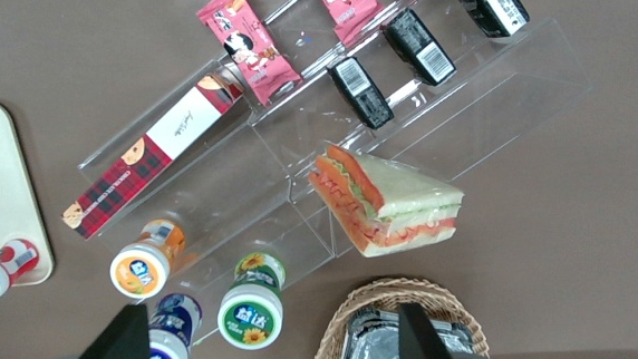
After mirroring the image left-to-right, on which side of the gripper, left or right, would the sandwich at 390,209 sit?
left

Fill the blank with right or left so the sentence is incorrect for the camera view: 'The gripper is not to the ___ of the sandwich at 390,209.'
left

